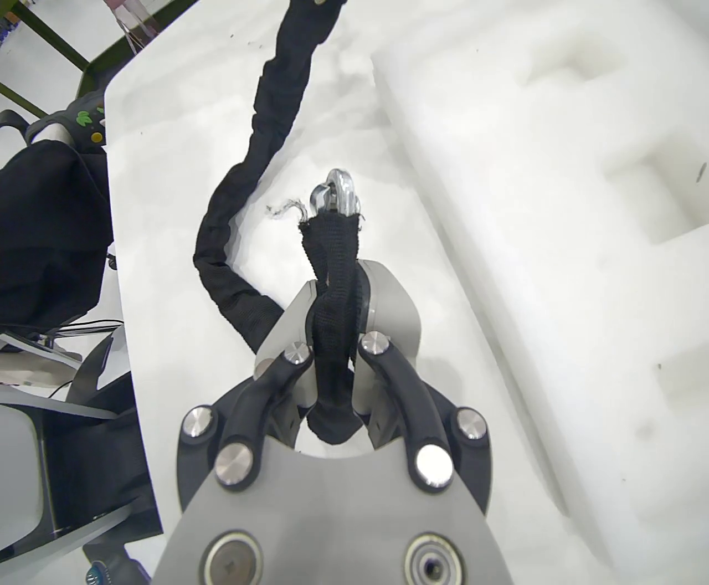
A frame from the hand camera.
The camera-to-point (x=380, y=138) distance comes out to 20.7 cm.
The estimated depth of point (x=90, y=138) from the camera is 53.1 cm.
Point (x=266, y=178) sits 23.7 cm from the camera.
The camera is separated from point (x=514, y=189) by 13.5 cm.
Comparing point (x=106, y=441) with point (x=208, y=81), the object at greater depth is point (x=106, y=441).
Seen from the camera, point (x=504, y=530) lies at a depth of 13.2 cm.
